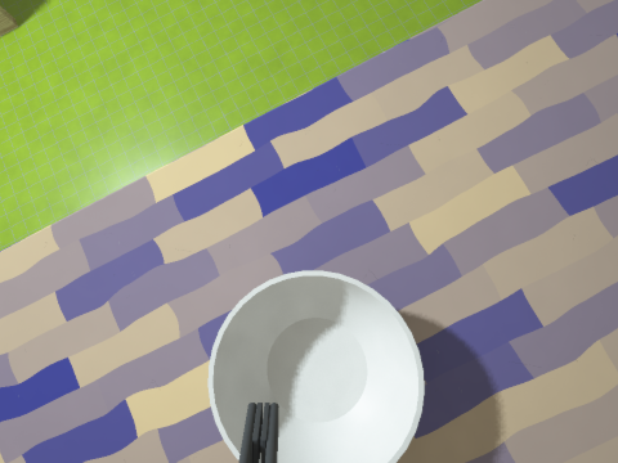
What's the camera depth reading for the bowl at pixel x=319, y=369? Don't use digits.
Twenty-six centimetres.
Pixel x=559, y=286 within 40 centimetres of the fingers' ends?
Yes.
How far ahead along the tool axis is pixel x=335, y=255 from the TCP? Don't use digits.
Twelve centimetres.
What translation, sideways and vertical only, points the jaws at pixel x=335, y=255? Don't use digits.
Four centimetres to the right; four centimetres up.
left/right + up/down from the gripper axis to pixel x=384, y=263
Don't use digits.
Seven centimetres to the right; three centimetres up.
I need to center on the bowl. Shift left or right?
Right.
